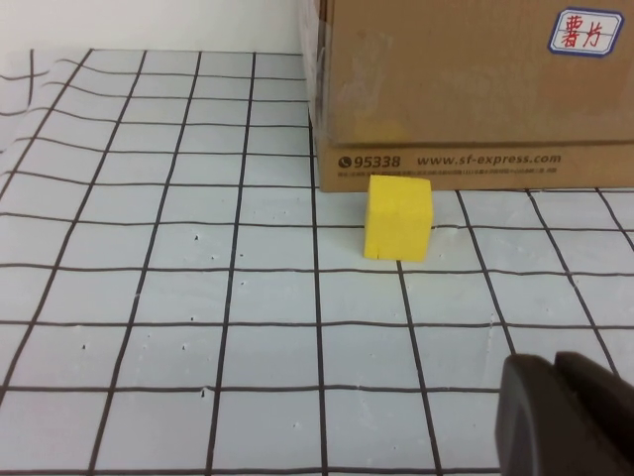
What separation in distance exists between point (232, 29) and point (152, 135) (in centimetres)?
15.3

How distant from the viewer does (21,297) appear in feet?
1.071

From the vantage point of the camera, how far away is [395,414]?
0.911 ft

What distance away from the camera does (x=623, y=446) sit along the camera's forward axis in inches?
3.30

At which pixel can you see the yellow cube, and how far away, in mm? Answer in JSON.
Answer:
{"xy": [398, 217], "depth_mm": 336}

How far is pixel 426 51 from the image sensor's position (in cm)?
32.9

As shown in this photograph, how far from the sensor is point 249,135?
1.496 feet

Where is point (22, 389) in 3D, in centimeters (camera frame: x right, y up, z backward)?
(-13.6, -6.7, -28.3)

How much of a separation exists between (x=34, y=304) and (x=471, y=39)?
275 mm

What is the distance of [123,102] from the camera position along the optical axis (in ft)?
1.598

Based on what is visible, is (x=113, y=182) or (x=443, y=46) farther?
(x=113, y=182)

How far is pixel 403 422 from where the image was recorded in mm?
274

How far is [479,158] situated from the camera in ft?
1.268

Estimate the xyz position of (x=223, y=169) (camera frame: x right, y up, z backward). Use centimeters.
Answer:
(-6.4, 5.5, -42.3)

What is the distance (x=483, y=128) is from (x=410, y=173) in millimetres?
53

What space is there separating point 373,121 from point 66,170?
0.704 feet

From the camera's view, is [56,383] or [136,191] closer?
[56,383]

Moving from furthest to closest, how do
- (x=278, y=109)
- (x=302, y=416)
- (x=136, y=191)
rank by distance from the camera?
(x=278, y=109)
(x=136, y=191)
(x=302, y=416)
